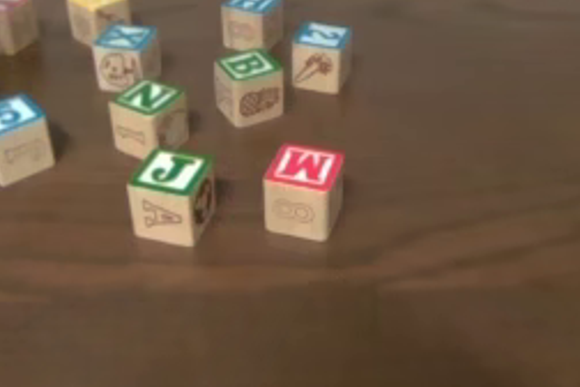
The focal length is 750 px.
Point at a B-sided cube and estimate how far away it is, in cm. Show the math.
Pixel: (173, 185)
Opposite edges: (172, 150), (172, 243)
Apparent span = 243 - 150 = 93 px
Physical span ≈ 4.2 cm
Depth = focal length × physical span / apparent span = 750 × 4.2 / 93 = 33.9 cm
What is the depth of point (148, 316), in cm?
30.6
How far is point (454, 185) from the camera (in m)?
0.377
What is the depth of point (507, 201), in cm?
36.6
